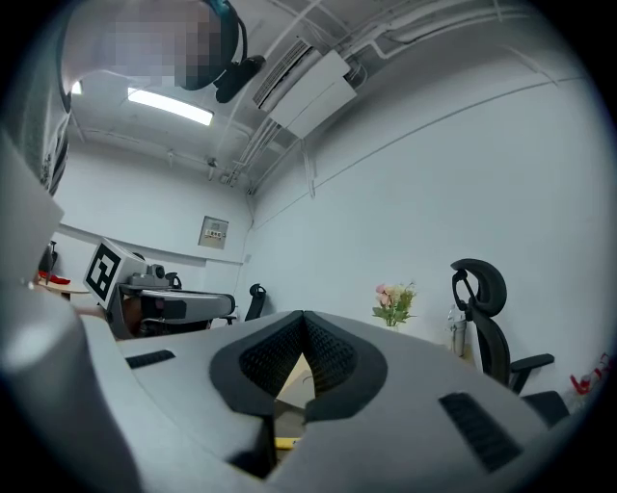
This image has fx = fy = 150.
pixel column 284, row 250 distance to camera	1.76 m
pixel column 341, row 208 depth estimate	1.23 m
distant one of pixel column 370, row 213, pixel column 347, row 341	pixel column 370, row 213
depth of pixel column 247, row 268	2.56 m
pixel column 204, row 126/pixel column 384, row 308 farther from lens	pixel column 204, row 126
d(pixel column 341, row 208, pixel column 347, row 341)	1.25 m
